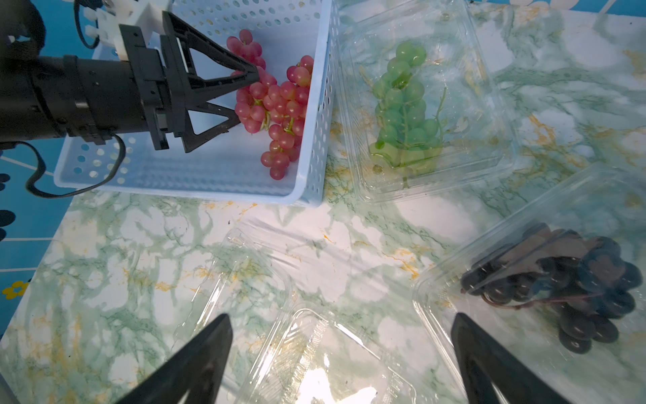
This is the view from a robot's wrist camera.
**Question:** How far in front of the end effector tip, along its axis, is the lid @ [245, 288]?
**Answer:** Roughly 0.132 m.

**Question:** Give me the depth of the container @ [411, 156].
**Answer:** Roughly 0.227 m.

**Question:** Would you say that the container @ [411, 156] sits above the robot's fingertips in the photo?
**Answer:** Yes.

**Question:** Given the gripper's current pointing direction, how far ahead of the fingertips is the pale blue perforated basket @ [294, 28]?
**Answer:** Roughly 0.320 m.

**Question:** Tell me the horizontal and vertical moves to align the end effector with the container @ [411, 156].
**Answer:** Right: 0.075 m; up: 0.021 m.

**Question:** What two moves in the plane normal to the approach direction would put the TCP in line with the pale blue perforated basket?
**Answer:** Left: 0.061 m; up: 0.145 m.

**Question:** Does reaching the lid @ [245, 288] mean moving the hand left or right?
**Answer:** Left.

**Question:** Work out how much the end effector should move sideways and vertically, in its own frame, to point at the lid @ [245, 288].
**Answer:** Left: 0.109 m; down: 0.123 m.

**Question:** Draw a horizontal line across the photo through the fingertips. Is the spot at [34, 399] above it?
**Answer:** No.

